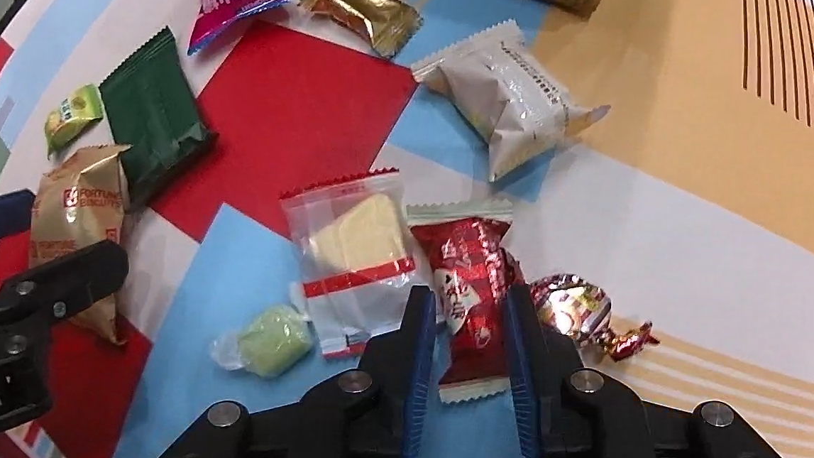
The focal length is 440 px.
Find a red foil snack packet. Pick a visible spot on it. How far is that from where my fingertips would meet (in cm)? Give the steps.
Where the fingertips would meet: at (472, 300), depth ≈ 12.9 cm
Red foil snack packet: at (460, 237), depth ≈ 13.7 cm
Ahead = object depth - fingertip depth = 13.7 - 12.9 = 0.8 cm
Right of the fingertips ≈ -0.4 cm
Down from the fingertips ≈ -1.8 cm
Distance = √(ahead² + right² + down²) = √(0.8² + (-0.4)² + (-1.8)²) = 2.0 cm
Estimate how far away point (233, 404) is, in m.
0.066
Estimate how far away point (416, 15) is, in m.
0.189
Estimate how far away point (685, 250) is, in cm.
15.6
